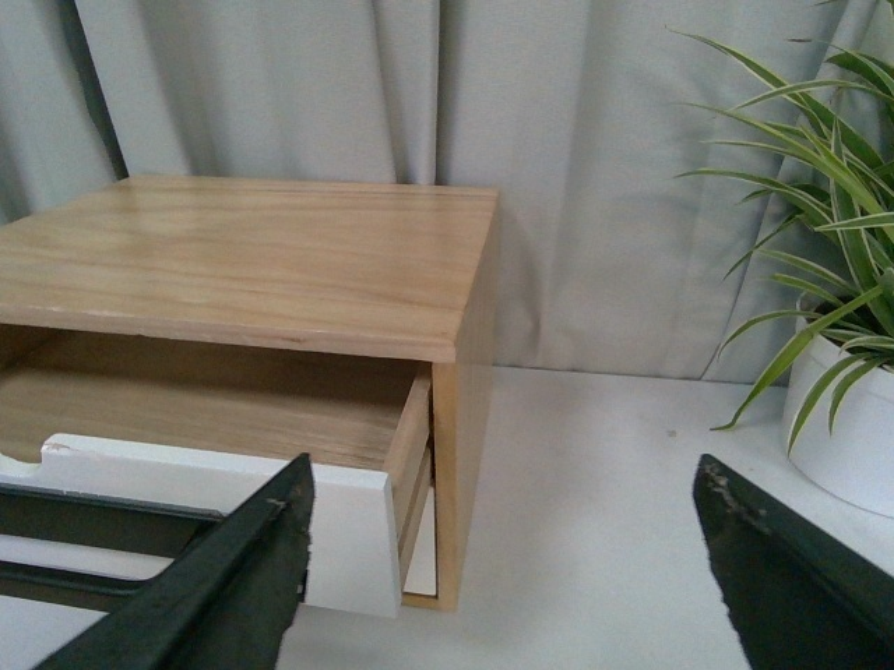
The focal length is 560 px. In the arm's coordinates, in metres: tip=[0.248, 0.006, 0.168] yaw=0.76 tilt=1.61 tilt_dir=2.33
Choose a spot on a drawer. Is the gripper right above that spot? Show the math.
Drawer: at (345, 540)
Spot straight below the gripper: below the picture
Gap right in the picture ~ -0.049 m
Gap up in the picture ~ 0.077 m
Picture right, in the arm's axes = (cos(yaw), sin(yaw)) = (cos(0.76), sin(0.76)) = (0.725, 0.689)
Picture up, in the arm's axes = (-sin(yaw), cos(yaw)) = (-0.689, 0.725)
Move = gap right * picture right + gap up * picture up = -0.049 * (0.725, 0.689) + 0.077 * (-0.689, 0.725) = (-0.089, 0.022) m
New position = tip + move = (0.248, 0.006) + (-0.089, 0.022) = (0.159, 0.028) m
Distance to move = sqrt((-0.089)**2 + 0.022**2) = 0.092 m
Lined up (within 0.02 m)? 0.092 >= 0.02, so no
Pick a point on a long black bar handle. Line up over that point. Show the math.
Long black bar handle: at (99, 524)
Spot straight below the gripper: below the picture
Gap right in the picture ~ -0.154 m
Gap up in the picture ~ 0.090 m
Picture right, in the arm's axes = (cos(yaw), sin(yaw)) = (cos(0.76), sin(0.76)) = (0.725, 0.689)
Picture up, in the arm's axes = (-sin(yaw), cos(yaw)) = (-0.689, 0.725)
Move = gap right * picture right + gap up * picture up = -0.154 * (0.725, 0.689) + 0.090 * (-0.689, 0.725) = (-0.174, -0.041) m
New position = tip + move = (0.248, 0.006) + (-0.174, -0.041) = (0.074, -0.035) m
Distance to move = sqrt((-0.174)**2 + (-0.041)**2) = 0.179 m
Lined up before moving (within 0.02 m)? 0.179 >= 0.02, so no
